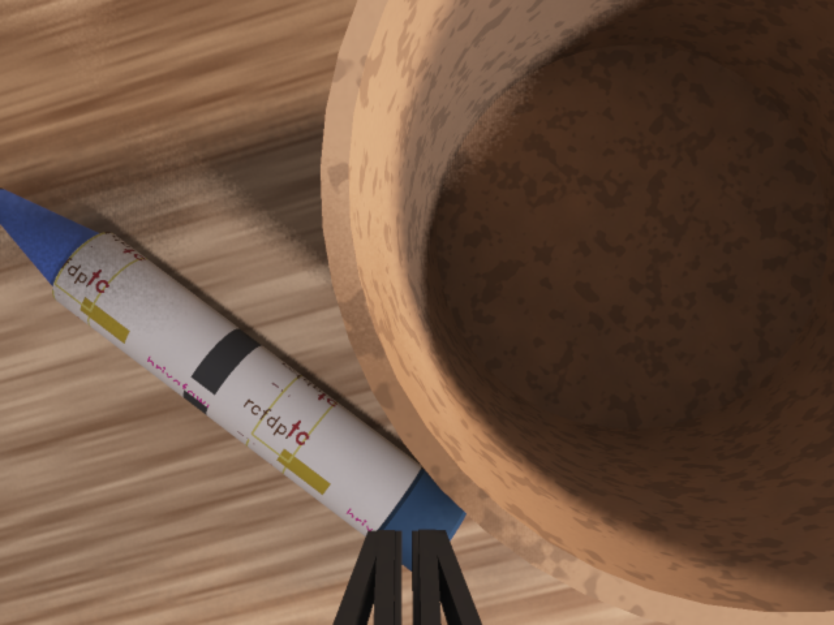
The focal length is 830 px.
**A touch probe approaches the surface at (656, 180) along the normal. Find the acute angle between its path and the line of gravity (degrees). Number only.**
0

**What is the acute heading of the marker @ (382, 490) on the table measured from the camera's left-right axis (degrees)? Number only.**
36

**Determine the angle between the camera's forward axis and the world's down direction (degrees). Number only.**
6

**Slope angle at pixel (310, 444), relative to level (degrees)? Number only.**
9

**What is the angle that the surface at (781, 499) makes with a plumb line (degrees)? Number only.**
1

